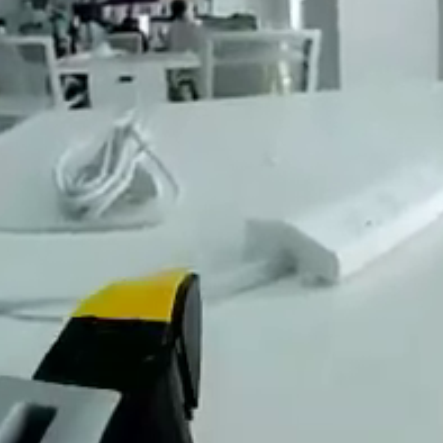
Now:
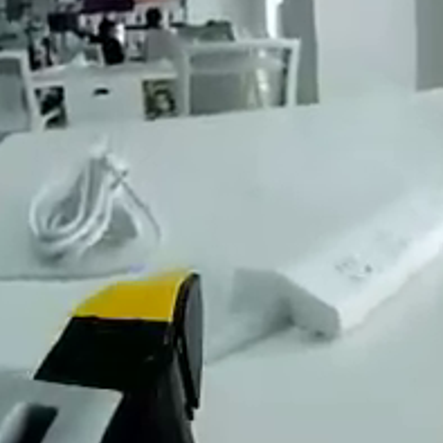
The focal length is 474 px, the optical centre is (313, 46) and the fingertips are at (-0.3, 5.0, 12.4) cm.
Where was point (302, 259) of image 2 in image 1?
[309, 211]
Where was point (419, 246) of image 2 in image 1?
[420, 209]
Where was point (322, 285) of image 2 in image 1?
[325, 233]
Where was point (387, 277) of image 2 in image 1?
[388, 230]
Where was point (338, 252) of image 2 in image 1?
[343, 207]
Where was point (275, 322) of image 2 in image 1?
[278, 271]
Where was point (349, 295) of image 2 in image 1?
[351, 243]
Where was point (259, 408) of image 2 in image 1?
[262, 356]
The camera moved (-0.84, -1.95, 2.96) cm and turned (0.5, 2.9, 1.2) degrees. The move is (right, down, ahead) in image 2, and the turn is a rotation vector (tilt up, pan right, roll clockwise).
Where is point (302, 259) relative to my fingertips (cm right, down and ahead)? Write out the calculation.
Match in image 1: (309, 211)
Lens distortion: too large to triangulate
Estimated depth ≈ 28.4 cm
Right of the camera ≈ -0.7 cm
Down from the camera ≈ 13.7 cm
Offset = (right, down, depth) − fingertips = (-0.7, 13.7, 28.4) − (-0.3, 5.0, 12.4) = (-0.4, 8.7, 16.0) cm
Would the fingertips close on that exact spot? no
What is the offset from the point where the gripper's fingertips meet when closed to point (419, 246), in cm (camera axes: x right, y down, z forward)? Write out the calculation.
Match in image 1: (420, 209)
Lens distortion: too large to triangulate
Estimated depth ≈ 32.8 cm
Right of the camera ≈ 8.0 cm
Down from the camera ≈ 15.0 cm
Offset = (right, down, depth) − fingertips = (8.0, 15.0, 32.8) − (-0.3, 5.0, 12.4) = (8.3, 10.0, 20.4) cm
Would the fingertips close on that exact spot? no
